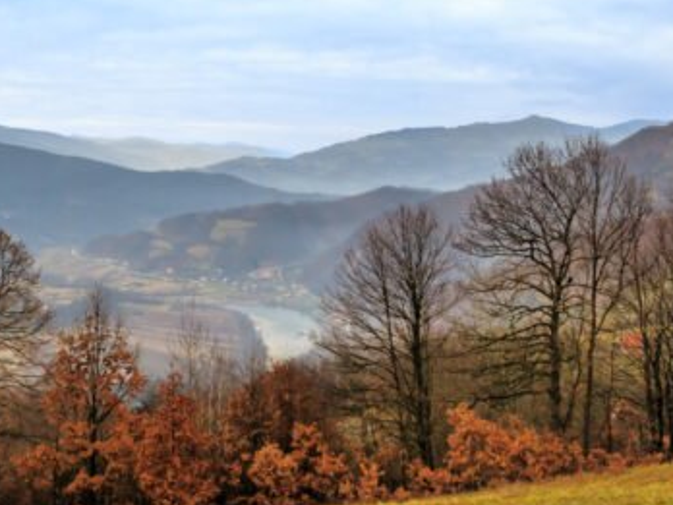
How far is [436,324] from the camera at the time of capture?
176ft

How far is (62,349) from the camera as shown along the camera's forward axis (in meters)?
45.0

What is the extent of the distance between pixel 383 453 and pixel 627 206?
60.1 feet

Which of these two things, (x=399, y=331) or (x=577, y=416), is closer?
(x=399, y=331)

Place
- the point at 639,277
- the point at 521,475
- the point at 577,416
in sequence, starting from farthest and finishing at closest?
the point at 577,416 > the point at 639,277 > the point at 521,475

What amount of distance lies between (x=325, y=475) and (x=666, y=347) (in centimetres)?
1881

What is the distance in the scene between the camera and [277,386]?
45961 millimetres

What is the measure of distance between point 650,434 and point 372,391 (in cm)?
1508

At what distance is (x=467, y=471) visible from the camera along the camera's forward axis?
38556 mm

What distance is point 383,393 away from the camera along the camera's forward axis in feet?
151

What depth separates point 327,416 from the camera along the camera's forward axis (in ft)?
153

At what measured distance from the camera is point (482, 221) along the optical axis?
4455 centimetres

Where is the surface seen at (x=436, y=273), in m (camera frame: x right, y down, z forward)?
(5.23, 1.08, 45.69)

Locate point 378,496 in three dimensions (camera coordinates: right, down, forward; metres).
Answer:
(1.85, 10.98, 39.62)

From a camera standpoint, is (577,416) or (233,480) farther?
(577,416)

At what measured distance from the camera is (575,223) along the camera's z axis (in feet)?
151

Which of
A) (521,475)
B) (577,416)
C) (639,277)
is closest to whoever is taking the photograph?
(521,475)

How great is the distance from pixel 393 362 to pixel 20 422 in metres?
23.8

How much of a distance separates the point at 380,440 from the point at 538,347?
10.7 m

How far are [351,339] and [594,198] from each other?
50.8 feet

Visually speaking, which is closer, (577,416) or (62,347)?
(62,347)

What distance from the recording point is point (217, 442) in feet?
143

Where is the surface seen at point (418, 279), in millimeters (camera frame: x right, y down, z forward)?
(4314, 1385, 45714)
